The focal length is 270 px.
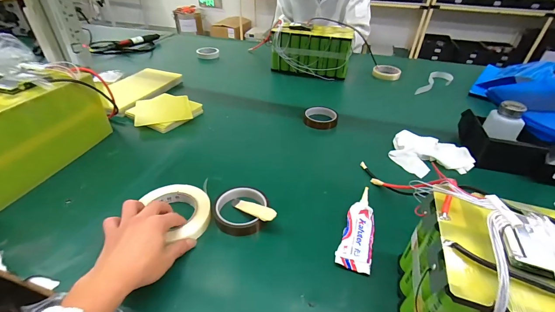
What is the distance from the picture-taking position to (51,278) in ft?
1.185

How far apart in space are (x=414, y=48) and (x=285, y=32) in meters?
1.876

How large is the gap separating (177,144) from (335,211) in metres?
0.382

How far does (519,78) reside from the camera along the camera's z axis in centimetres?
84.5

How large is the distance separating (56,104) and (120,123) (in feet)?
0.584

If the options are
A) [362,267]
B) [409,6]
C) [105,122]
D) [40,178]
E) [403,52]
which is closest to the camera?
[362,267]

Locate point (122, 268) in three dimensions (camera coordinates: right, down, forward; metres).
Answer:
(-0.168, 0.122, 0.293)

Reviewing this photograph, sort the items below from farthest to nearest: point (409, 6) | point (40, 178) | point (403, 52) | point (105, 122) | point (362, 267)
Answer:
point (403, 52)
point (409, 6)
point (105, 122)
point (40, 178)
point (362, 267)

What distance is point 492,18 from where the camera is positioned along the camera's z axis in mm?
1948

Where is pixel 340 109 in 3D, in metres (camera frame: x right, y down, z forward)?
(0.228, -0.170, 0.974)

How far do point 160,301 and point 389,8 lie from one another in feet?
8.929

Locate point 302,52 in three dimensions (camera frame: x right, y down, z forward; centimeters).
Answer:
(8.3, -34.9, 90.7)

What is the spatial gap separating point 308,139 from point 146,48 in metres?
0.866

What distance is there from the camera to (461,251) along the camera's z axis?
0.238 meters

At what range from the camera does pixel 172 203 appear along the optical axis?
1.527 ft

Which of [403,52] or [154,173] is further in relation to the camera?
[403,52]

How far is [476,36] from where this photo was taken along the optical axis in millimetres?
2094

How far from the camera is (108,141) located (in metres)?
0.613

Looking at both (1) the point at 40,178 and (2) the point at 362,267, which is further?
(1) the point at 40,178

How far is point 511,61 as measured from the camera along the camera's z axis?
2.071m

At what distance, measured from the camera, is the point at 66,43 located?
831 mm

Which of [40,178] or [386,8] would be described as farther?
[386,8]

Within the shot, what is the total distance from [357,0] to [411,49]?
1.514 m
